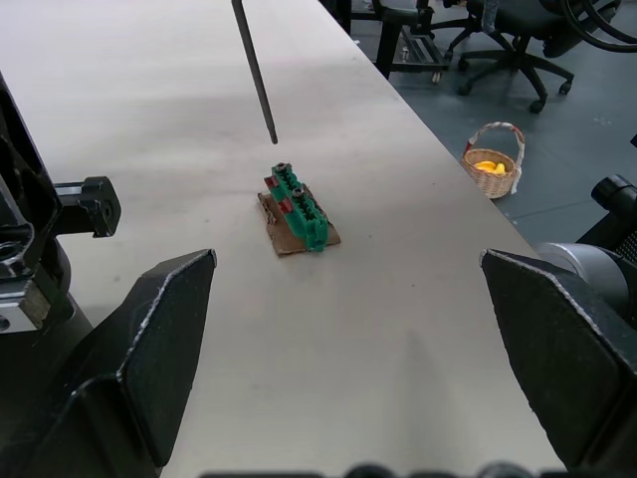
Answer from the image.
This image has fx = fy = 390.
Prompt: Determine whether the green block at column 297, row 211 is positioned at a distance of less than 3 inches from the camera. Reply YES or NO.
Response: NO

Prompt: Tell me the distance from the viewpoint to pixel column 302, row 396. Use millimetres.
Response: 116 millimetres

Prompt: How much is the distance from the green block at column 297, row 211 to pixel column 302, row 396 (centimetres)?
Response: 7.2 centimetres

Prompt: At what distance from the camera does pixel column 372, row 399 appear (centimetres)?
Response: 11.6 centimetres

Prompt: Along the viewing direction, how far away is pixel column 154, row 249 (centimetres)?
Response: 16.0 centimetres

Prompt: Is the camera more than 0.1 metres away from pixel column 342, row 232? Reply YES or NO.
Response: YES

